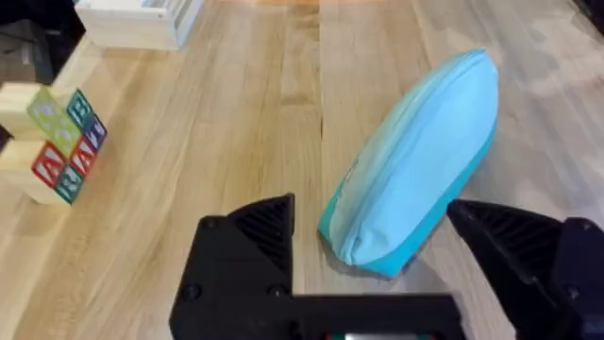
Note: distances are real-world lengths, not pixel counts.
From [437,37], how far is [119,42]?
16.03 inches

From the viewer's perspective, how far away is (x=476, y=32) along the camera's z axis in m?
0.446

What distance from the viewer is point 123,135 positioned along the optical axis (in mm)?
362

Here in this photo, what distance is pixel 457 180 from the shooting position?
0.296 metres

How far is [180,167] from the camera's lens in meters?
0.337

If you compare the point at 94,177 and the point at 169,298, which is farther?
the point at 94,177

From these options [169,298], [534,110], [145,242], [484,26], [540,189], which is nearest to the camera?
[169,298]

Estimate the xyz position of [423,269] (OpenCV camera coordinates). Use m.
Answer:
(0.100, 0.077, 0.279)

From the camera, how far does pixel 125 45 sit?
0.443 m

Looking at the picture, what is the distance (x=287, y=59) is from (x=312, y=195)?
0.195 meters

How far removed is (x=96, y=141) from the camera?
34.6 cm

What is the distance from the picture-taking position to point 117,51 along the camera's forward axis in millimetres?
441

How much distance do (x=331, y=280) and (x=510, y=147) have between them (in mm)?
226

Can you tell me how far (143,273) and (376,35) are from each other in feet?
1.254

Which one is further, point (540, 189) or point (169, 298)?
point (540, 189)

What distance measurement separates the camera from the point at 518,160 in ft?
1.100

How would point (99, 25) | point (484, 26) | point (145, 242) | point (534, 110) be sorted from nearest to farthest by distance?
point (145, 242) < point (534, 110) < point (99, 25) < point (484, 26)

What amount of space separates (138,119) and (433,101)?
298 mm

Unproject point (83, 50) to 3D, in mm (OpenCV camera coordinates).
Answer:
(-277, -158, 441)

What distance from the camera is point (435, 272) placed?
27.7cm

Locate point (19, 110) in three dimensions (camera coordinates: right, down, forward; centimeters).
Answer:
(-21.0, -4.8, 25.9)

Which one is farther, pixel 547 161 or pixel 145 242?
pixel 547 161

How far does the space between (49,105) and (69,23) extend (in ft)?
7.687
